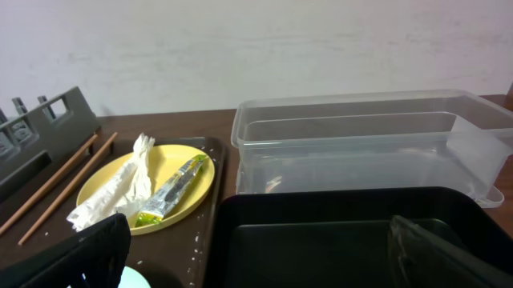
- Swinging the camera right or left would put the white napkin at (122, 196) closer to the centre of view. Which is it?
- Left
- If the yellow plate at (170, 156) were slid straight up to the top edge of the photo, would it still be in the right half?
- No
